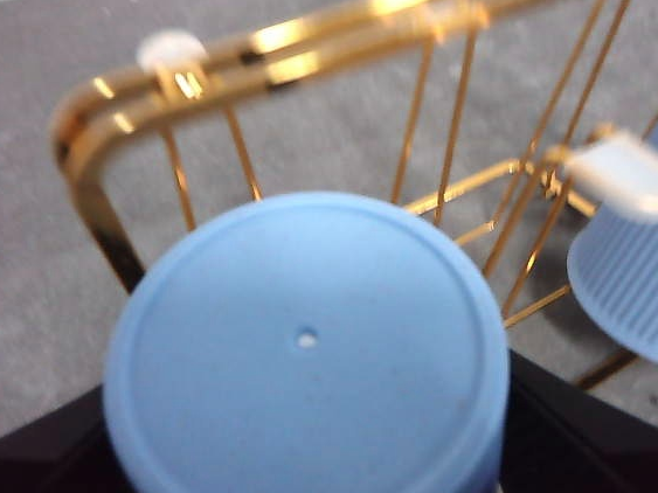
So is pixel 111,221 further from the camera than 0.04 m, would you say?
Yes.
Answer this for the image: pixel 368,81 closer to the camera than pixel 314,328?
No.
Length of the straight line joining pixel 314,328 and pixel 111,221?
Approximately 0.045 m.
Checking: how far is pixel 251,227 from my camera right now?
Approximately 0.093 m.
